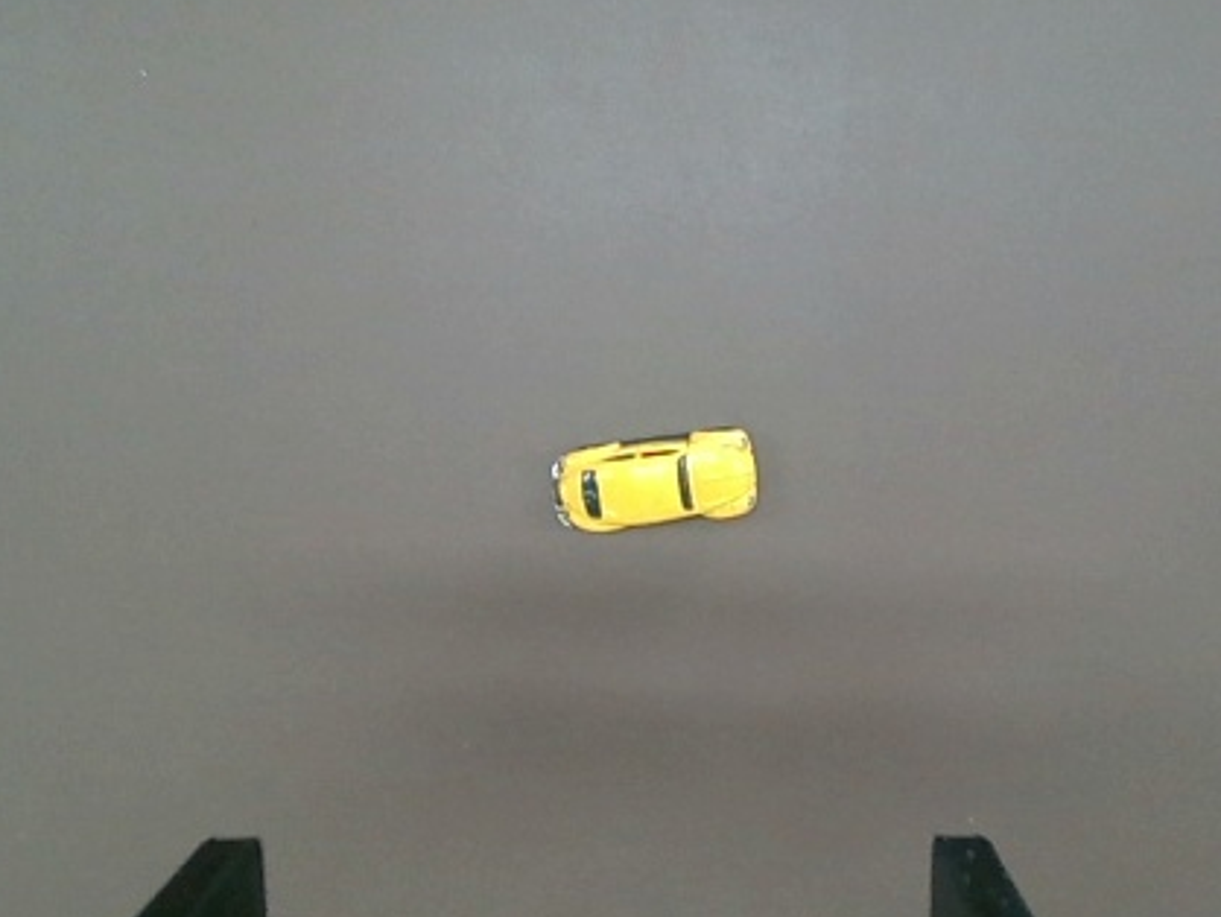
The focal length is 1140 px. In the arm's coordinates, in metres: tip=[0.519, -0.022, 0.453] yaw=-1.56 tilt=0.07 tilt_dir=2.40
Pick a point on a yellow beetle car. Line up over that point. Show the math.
Yellow beetle car: pixel (614, 486)
Where the gripper would land: (693, 431)
Offset right in the picture ≈ -0.040 m
Offset up in the picture ≈ -0.025 m
Picture right, in the arm's axes = (cos(yaw), sin(yaw)) = (cos(-1.56), sin(-1.56)) = (0.011, -1.000)
Picture up, in the arm's axes = (-sin(yaw), cos(yaw)) = (1.000, 0.011)
Move = offset right * picture right + offset up * picture up = -0.040 * (0.011, -1.000) + (-0.025) * (1.000, 0.011) = (-0.025, 0.040) m
Goal = tip + move = (0.519, -0.022) + (-0.025, 0.040) = (0.494, 0.018) m
Distance to move = sqrt((-0.025)^2 + 0.040^2) = 0.047 m
Lined up before moving (within 0.02 m)? 0.047 >= 0.02, so no
